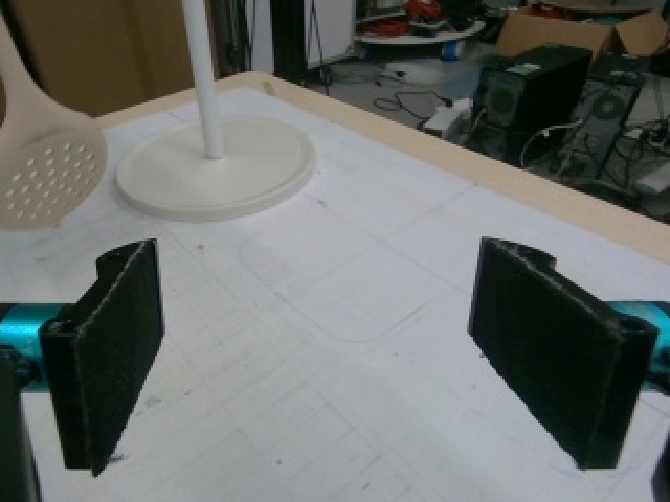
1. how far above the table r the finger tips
I'd estimate 156 mm.
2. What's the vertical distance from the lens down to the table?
The camera is at 231 mm.
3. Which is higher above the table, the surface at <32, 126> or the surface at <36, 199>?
It's the surface at <32, 126>.
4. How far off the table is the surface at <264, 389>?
It's 0 mm up.
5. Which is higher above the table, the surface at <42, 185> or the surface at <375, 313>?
The surface at <42, 185> is higher.
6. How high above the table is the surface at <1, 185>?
Its height is 100 mm.
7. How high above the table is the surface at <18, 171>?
It's 105 mm up.
